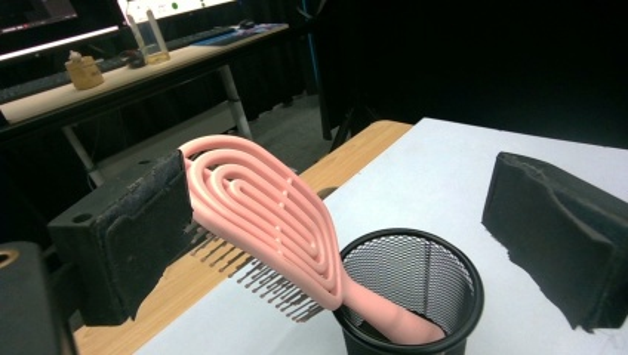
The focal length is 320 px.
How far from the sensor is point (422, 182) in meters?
0.427

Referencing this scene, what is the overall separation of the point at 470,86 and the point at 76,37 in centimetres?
143.3

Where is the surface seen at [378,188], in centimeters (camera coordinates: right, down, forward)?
(8.7, 1.5, 43.4)

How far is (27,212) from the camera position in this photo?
1242 mm

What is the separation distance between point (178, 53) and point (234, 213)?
1.254 m

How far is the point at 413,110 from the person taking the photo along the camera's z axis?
1.307 metres

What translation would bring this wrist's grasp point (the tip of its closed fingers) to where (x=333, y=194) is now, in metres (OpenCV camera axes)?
(0.017, 0.021, 0.328)

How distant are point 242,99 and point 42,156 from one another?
1297mm

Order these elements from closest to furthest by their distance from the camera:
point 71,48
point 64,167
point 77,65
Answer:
point 77,65 → point 71,48 → point 64,167

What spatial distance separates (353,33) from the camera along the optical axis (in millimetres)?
1298

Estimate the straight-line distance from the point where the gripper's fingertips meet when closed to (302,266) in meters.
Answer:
0.058

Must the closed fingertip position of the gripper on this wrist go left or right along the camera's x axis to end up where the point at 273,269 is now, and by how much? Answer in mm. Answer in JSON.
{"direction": "left", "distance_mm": 28}

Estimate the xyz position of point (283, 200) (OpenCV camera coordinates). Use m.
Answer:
(-0.016, 0.012, 0.176)

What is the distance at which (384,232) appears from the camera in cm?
22.6

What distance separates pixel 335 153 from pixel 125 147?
1.386 meters

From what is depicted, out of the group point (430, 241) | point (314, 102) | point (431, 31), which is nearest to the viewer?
point (430, 241)

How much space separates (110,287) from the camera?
6.4 centimetres

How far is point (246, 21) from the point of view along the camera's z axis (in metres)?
1.458

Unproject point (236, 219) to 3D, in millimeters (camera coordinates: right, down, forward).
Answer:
(-33, 18, 136)

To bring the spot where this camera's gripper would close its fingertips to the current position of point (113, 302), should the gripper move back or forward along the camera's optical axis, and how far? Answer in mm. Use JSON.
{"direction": "back", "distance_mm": 46}

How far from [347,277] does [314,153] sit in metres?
1.695

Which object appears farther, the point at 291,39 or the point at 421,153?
the point at 291,39

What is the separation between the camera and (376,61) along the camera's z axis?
1.352 m

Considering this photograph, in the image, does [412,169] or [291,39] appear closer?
[412,169]

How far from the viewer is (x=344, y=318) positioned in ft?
0.586

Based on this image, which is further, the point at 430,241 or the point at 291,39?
the point at 291,39

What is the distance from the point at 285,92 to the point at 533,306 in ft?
8.034
